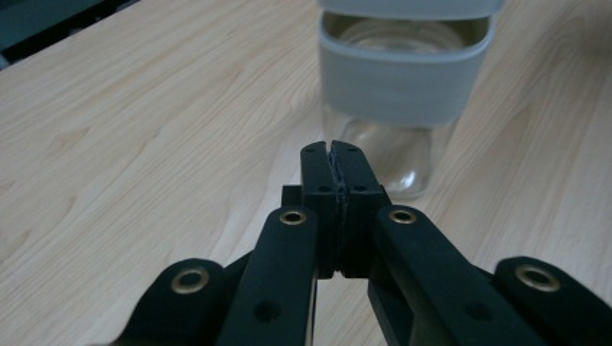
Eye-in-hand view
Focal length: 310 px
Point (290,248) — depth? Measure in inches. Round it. roughly 3 in
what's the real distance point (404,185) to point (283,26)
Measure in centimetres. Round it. roughly 24 cm
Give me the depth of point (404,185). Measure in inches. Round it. roughly 8 in
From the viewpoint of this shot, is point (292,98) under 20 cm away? no
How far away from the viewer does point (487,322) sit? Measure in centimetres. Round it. roughly 5 cm
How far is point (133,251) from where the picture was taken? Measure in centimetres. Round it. roughly 20 cm
